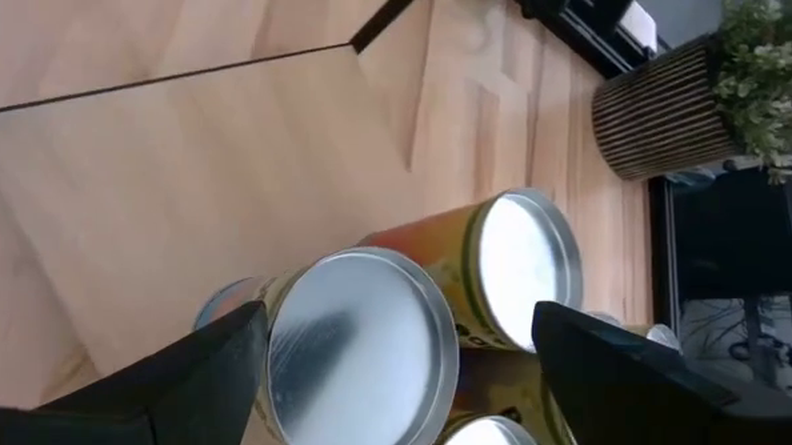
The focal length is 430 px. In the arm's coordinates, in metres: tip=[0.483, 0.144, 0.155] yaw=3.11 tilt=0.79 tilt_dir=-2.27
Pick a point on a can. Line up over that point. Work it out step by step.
Can: pixel (362, 355)
Going straight down, the gripper lands at: (360, 320)
Error right in the picture ≈ 0.000 m
Error up in the picture ≈ -0.010 m
Picture right, in the arm's axes = (cos(yaw), sin(yaw)) = (cos(3.11), sin(3.11)) = (-1.000, 0.032)
Picture up, in the arm's axes = (-sin(yaw), cos(yaw)) = (-0.032, -1.000)
Move = error right × picture right + error up × picture up = 0.000 × (-1.000, 0.032) + (-0.010) × (-0.032, -1.000) = (0.000, 0.010) m
Goal = tip + move = (0.483, 0.144) + (0.000, 0.010) = (0.483, 0.154) m
Length of the move = √(0.000² + 0.010²) = 0.010 m
Already lined up (within 0.02 m)? 0.010 < 0.02, so yes
